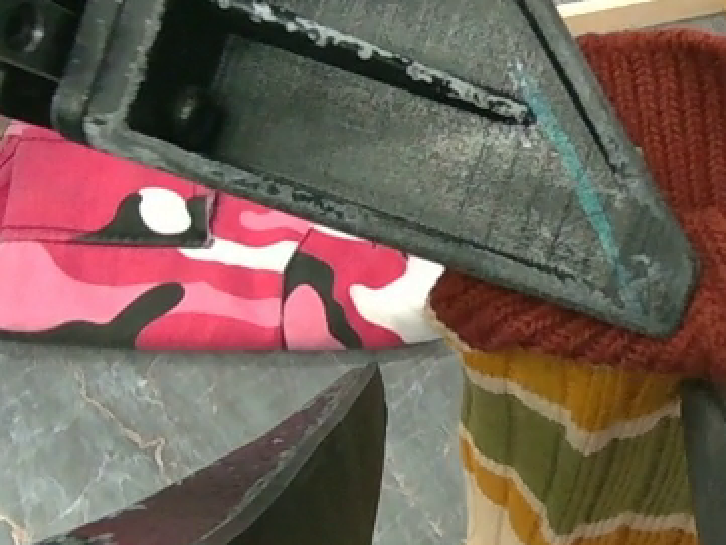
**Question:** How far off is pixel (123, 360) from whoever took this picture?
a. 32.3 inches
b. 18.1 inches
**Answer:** b

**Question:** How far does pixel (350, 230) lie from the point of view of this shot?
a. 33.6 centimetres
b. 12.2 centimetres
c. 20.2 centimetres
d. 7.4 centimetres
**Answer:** b

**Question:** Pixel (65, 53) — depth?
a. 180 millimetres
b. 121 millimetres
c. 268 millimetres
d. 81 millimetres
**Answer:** b

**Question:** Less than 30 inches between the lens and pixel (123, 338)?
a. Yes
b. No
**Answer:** a

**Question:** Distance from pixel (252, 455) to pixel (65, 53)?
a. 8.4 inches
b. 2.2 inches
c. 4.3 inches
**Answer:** b

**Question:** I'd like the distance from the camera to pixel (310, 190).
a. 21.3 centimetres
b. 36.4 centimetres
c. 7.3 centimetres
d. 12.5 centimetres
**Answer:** d

